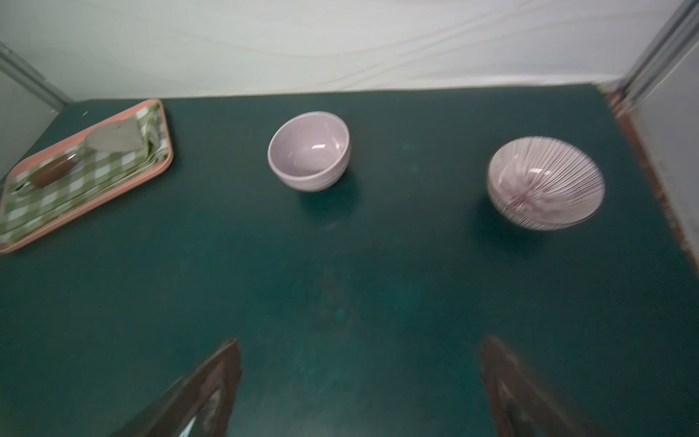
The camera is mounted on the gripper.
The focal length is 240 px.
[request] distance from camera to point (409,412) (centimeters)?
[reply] 24.6 centimeters
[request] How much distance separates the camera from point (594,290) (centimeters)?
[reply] 27.7 centimeters
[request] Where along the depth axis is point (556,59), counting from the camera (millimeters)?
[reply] 401 millimeters
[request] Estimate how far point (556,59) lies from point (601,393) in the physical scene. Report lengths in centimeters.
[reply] 44.0 centimeters
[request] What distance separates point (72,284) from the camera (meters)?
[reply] 0.364 meters
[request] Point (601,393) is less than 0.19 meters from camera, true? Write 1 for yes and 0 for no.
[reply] 0
